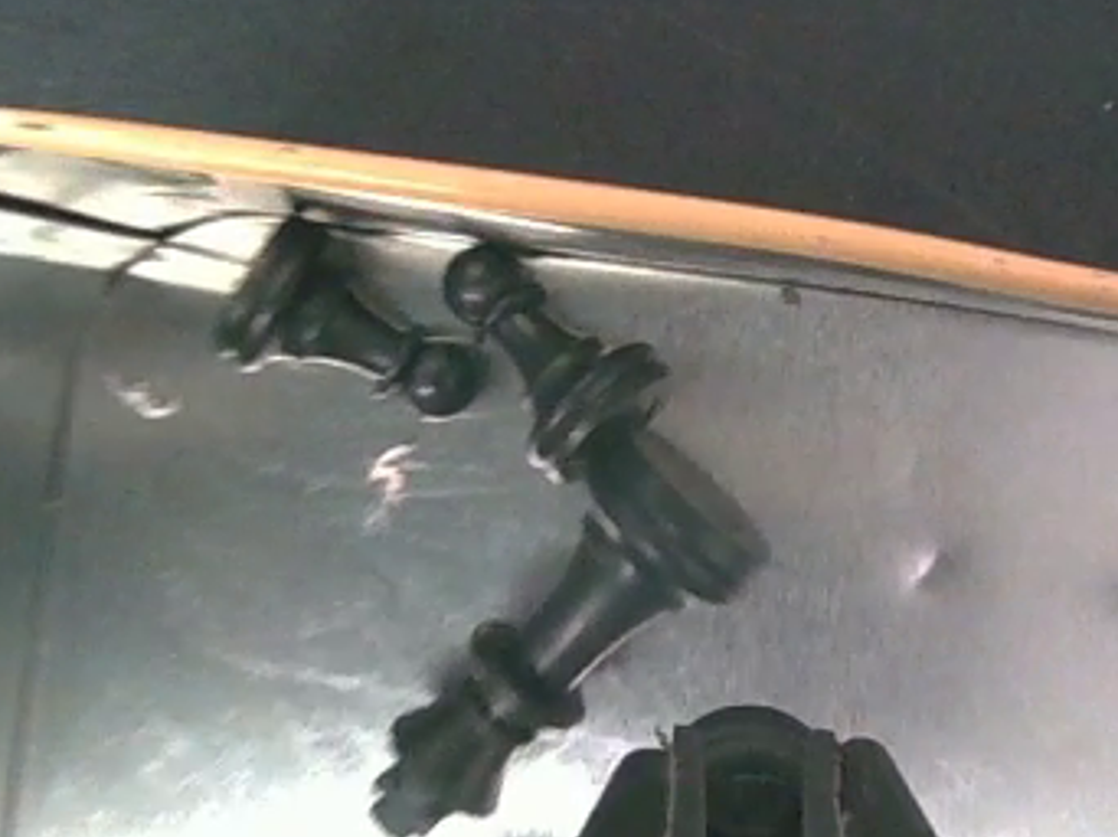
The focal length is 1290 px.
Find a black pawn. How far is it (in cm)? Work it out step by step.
Position in the image: (292, 308)
Opposite edges: (250, 274), (457, 412)
Size in the image = √((457 − 250)² + (412 − 274)²) = 249 px
Physical size ≈ 2.3 cm
Depth = focal length × physical size / size in the image = 1290 × 2.3 / 249 = 11.9 cm
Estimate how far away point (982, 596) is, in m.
0.132
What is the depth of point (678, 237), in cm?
8.1
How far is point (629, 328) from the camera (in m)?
0.132
